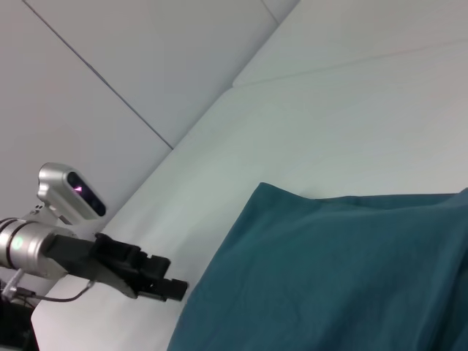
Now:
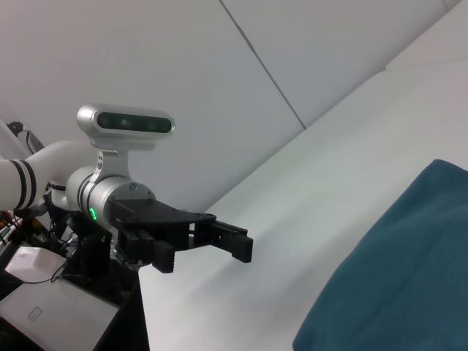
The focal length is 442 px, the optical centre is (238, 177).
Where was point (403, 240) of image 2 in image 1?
[240, 260]
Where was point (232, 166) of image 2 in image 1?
[107, 196]
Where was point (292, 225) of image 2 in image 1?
[164, 251]
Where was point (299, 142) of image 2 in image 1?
[167, 164]
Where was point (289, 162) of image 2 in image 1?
[160, 186]
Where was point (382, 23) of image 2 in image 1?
[224, 44]
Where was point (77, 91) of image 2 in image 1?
out of view
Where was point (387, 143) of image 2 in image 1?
[234, 164]
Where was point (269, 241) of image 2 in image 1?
hidden
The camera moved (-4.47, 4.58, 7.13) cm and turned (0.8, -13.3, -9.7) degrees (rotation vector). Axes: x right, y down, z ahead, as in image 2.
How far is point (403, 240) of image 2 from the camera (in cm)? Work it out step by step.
Match in image 1: (240, 260)
Lens distortion: small
Corrected for the turn = (240, 260) rotated by (-0.8, 13.3, 9.7) degrees = (329, 277)
Disparity in x = 329 - 403 = -74 px
Pixels from centre = 329 - 238 = 91 px
Depth = (focal length * move right - pixels from centre * move ahead) / disparity = (442 * (-4.47) - 91 * 7.13) / (-74) = (-1975.74 - 648.83) / (-74) = -2624.57 / (-74) = 35.5 cm
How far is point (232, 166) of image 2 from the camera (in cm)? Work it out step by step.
Match in image 1: (107, 196)
Lens distortion: small
Corrected for the turn = (107, 196) rotated by (-0.8, 13.3, 9.7) degrees = (211, 188)
Disparity in y = 188 - 166 = 22 px
Pixels from centre = 188 - 177 = 11 px
Depth = (focal length * move down - pixels from centre * move ahead) / disparity = (442 * 4.58 - 11 * 7.13) / 22 = (2024.36 - 78.43) / 22 = 1945.93 / 22 = 88.5 cm
